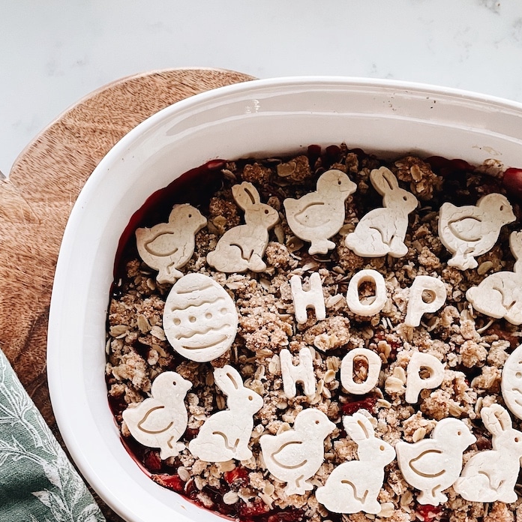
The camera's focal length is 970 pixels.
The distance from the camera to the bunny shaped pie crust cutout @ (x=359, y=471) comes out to 16.9 in.
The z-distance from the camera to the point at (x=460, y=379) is 17.3 in.
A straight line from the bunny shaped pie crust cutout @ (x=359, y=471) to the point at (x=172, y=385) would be 3.6 in long.
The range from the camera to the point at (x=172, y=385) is 17.1 in.
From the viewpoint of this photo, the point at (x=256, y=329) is 17.3 in away.
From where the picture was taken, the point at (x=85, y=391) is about 16.5 in away.
